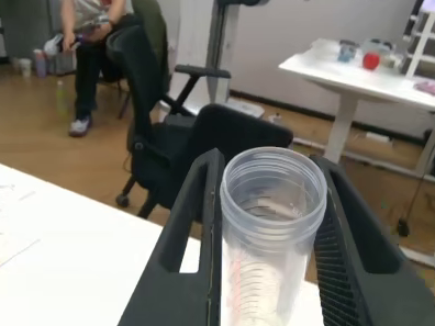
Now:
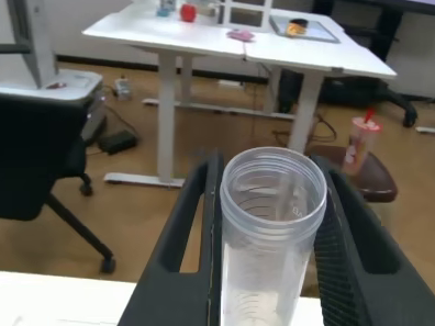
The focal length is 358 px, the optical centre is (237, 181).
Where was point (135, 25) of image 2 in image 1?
[321, 66]
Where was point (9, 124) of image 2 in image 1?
[227, 135]
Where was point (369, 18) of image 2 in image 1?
out of view
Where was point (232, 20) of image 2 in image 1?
[416, 73]
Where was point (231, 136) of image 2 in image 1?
[378, 190]
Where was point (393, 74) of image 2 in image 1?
out of view
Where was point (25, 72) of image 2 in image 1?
[205, 97]
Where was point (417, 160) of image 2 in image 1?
out of view
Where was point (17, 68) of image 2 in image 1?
[199, 92]
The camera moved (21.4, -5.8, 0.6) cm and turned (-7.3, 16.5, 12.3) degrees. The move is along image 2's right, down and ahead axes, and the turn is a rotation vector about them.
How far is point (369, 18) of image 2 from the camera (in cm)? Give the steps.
Match in image 1: out of view, so can't triangulate
Depth by eye ~ 271.1 cm
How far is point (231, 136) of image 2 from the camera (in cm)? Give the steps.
Match in image 1: (378, 190)
Lens distortion: small
Corrected for the turn = (378, 190) rotated by (7.3, -16.5, -12.3) degrees = (264, 127)
Shift in x = 264 - 231 = 33 px
Pixels from centre = 264 - 237 = 27 px
Depth = (focal length * move right - pixels from centre * move ahead) / shift = (358 * 21.4 - 27 * 0.6) / 33 = (7661.2 - 16.2) / 33 = 7645 / 33 = 231.7 cm
